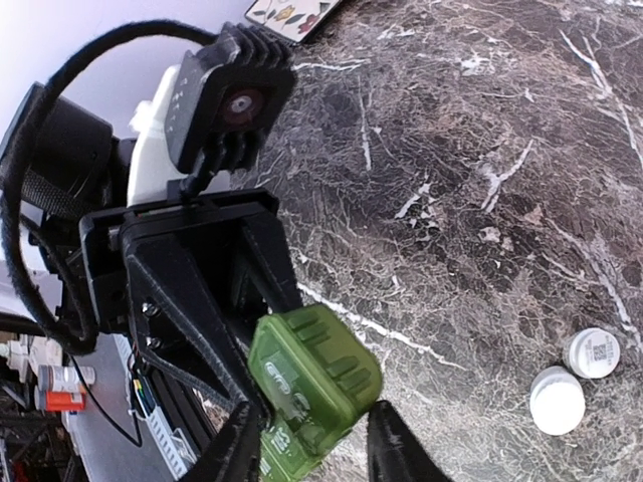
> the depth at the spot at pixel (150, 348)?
13.7 centimetres
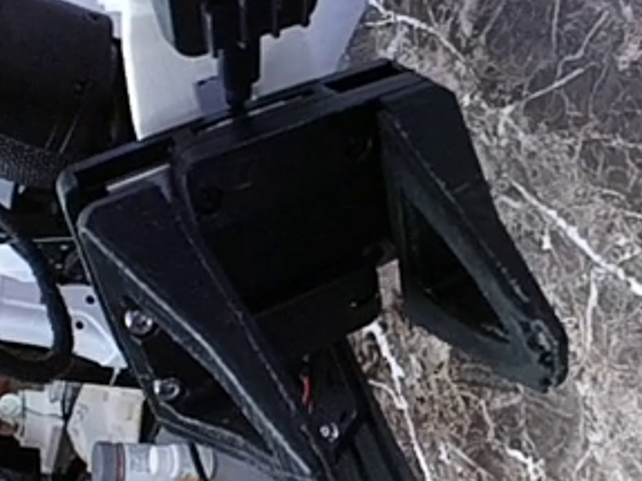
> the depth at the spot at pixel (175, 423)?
18.8 centimetres
